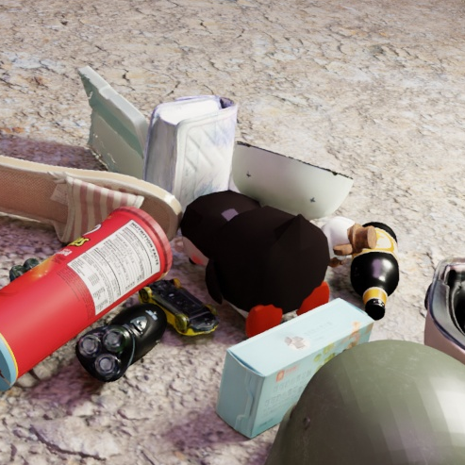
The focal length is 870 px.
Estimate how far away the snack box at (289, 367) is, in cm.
84.3
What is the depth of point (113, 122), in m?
1.18
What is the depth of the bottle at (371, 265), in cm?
104.8
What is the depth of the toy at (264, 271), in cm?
98.1
